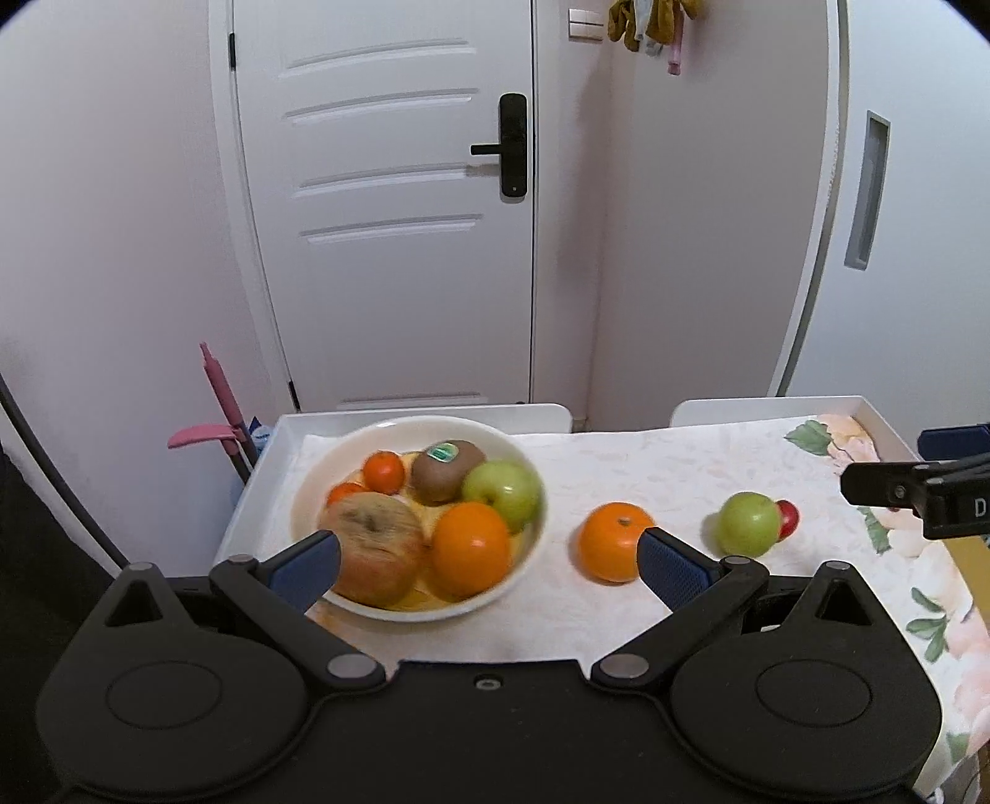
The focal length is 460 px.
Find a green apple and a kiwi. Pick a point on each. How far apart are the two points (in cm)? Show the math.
Green apple: pixel (507, 487), depth ≈ 31.6 cm
Kiwi: pixel (438, 473), depth ≈ 34.7 cm
Difference across the image ≈ 5.1 cm
Depth difference = 34.7 - 31.6 = 3.1 cm
Total distance = sqrt(difference across the image^2 + depth difference^2) = sqrt(5.1^2 + 3.1^2) = 6.0 cm
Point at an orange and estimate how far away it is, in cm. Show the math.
Pixel: (613, 529)
Edge pixels: (600, 579), (625, 502)
Span in pixels = sqrt((625 - 600)^2 + (579 - 502)^2) = 81 px
True span ≈ 5.6 cm
Depth = focal length * true span / span in pixels = 460 * 5.6 / 81 = 31.8 cm
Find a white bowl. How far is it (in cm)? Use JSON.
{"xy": [410, 433], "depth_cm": 40.6}
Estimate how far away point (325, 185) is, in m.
1.027
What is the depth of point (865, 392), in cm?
52.9
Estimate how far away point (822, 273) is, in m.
0.415
